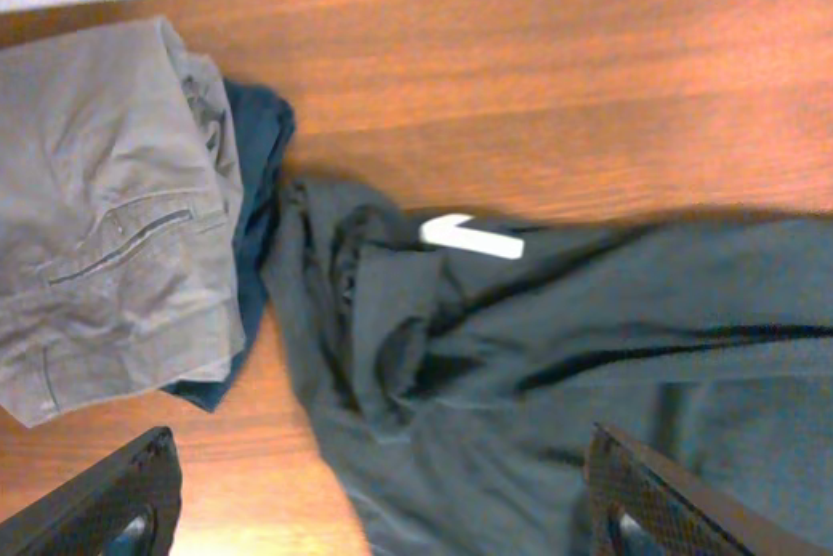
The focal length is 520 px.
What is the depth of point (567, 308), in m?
0.42
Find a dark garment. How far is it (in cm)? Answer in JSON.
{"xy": [468, 353], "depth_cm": 41.0}
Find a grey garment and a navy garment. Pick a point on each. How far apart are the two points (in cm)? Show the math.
Grey garment: pixel (44, 156), depth ≈ 36.1 cm
Navy garment: pixel (261, 112), depth ≈ 41.4 cm
Difference across the image ≈ 14.8 cm
Depth difference = 41.4 - 36.1 = 5.3 cm
Straight-line distance = √(difference across the image² + depth difference²) = √(14.8² + 5.3²) = 15.7 cm
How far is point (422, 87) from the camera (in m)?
0.45
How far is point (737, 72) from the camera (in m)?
0.45
